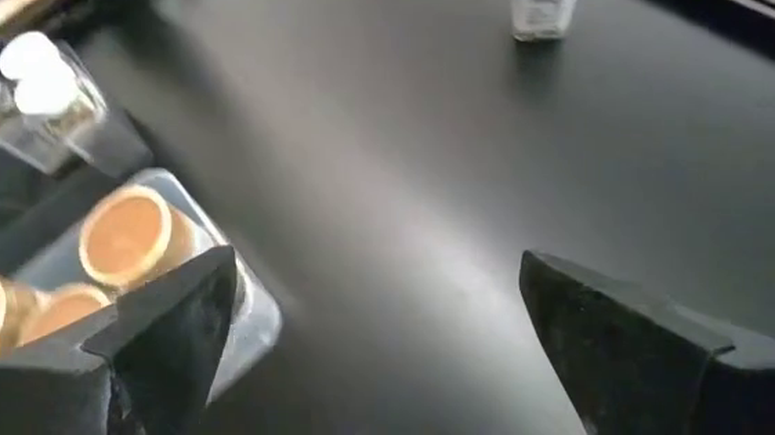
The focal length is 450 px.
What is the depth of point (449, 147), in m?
0.37
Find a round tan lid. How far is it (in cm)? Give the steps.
Pixel: (79, 298)
Opposite edges: (24, 327), (98, 290)
Size in pixels = √((98 - 24)² + (327 - 290)²) = 83 px
Physical size ≈ 4.7 cm
Depth = focal length × physical size / size in pixels = 450 × 4.7 / 83 = 25.5 cm
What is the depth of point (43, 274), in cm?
32.2
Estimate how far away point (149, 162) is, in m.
0.43
